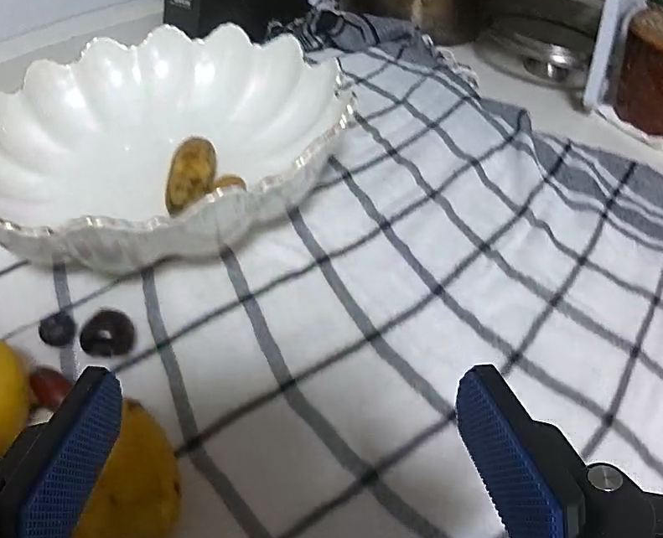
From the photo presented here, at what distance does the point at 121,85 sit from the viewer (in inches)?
16.00

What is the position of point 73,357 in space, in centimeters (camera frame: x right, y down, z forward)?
(-13.4, 4.9, 24.6)

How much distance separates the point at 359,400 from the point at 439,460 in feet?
0.158

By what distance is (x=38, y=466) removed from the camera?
7.5 cm

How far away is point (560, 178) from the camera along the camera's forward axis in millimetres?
384

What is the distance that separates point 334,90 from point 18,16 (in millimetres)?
387

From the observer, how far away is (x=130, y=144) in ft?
1.271

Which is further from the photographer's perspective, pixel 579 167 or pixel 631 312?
pixel 579 167

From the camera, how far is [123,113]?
40.7 cm

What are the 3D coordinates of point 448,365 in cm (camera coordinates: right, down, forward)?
(6.0, 5.0, 25.9)

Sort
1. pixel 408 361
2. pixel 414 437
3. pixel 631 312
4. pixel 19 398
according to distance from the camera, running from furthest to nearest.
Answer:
pixel 631 312 > pixel 408 361 > pixel 414 437 > pixel 19 398

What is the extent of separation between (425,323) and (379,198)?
113 mm

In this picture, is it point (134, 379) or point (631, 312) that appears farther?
point (631, 312)

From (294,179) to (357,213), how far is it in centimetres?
8.4

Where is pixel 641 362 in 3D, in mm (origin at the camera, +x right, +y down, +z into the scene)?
(180, 56, 258)

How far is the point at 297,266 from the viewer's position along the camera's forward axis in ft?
1.001

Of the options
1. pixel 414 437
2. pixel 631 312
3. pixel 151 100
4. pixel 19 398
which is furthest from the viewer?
pixel 151 100

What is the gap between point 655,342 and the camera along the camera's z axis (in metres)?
0.269

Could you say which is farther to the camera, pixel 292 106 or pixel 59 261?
pixel 292 106

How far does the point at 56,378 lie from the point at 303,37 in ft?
1.470

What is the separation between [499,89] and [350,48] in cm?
17.4

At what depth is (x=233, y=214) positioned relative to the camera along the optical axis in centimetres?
25.2

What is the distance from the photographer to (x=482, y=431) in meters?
0.103
